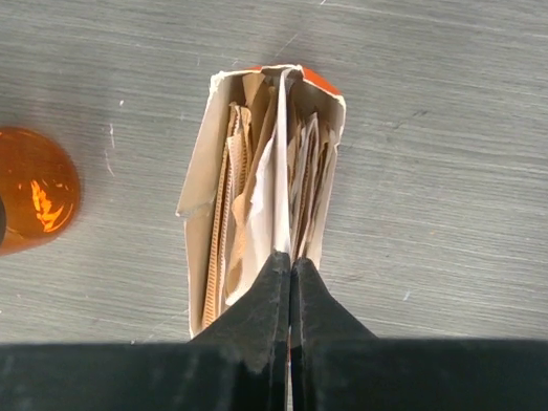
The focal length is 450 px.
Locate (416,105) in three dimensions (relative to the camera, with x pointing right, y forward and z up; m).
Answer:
(0.100, 0.310, 0.070)

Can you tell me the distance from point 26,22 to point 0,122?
0.243 feet

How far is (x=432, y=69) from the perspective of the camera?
11.95 inches

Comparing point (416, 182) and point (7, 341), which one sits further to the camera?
point (7, 341)

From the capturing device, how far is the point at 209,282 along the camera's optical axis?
211 millimetres

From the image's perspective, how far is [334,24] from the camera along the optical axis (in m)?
0.30

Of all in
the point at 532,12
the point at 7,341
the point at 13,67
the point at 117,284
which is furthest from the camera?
the point at 7,341

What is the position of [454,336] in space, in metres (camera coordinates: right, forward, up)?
(0.145, 0.354, -0.105)

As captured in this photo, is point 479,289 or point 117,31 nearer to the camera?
point 117,31

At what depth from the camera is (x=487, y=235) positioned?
33.0 centimetres

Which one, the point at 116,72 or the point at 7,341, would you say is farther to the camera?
the point at 7,341

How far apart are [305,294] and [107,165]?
0.902 feet

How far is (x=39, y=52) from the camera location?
32.4 centimetres

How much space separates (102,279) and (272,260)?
27.1cm

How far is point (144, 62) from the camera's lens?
0.32m

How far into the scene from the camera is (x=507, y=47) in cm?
29.6

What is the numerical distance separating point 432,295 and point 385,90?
0.527 feet

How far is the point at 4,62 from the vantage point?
32.8 cm

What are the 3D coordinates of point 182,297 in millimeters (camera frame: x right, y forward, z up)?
(-72, 364, -73)

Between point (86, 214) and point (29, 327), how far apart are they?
115 millimetres

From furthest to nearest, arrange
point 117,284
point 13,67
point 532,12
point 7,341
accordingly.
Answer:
point 7,341 → point 117,284 → point 13,67 → point 532,12

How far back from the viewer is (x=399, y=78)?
0.31 meters

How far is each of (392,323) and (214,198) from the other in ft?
0.71
